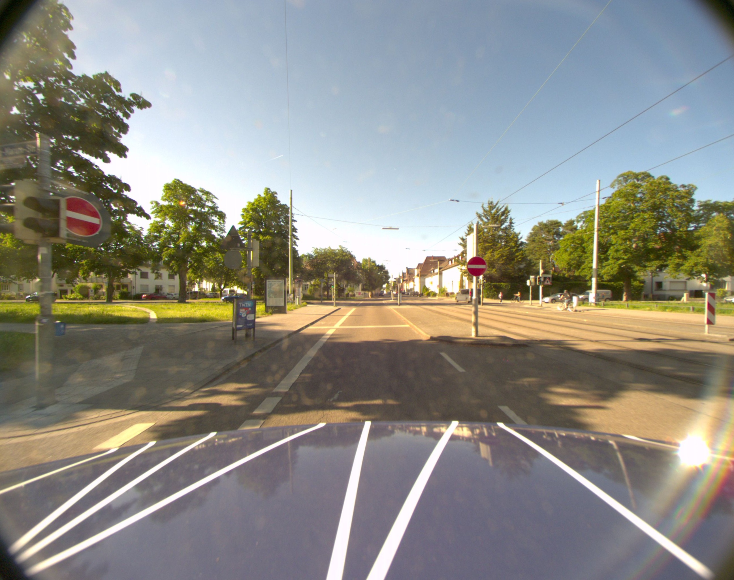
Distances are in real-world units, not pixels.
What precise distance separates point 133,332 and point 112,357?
365cm

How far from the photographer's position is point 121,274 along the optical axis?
3229cm

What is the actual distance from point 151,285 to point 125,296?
6.44m

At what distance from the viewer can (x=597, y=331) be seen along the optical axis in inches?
397

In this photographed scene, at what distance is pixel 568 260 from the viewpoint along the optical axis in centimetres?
2727

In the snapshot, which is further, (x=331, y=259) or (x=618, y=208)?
(x=331, y=259)

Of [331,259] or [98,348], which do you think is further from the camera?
[331,259]

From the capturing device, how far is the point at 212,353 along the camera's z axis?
22.4 ft

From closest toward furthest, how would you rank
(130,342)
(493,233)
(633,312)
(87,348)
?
(87,348), (130,342), (633,312), (493,233)

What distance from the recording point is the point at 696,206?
26547mm

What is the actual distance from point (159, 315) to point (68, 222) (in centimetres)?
1568

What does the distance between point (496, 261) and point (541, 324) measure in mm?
35137

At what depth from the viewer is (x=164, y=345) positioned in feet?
24.8

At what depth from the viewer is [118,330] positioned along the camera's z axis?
10.1m

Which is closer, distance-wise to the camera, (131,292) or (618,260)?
(618,260)

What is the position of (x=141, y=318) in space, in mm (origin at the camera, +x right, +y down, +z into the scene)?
(-12996, 1451, 14751)

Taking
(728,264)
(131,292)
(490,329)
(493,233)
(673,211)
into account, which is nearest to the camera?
(490,329)

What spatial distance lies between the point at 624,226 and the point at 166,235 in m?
50.5

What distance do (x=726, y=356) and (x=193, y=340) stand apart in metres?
14.4

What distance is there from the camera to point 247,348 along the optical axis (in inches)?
294

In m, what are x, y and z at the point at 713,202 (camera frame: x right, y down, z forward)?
(34.93, -9.09, 26.08)

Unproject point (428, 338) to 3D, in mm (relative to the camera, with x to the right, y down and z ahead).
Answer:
(1957, 1487, 8465)

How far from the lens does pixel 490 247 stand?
42.8 metres
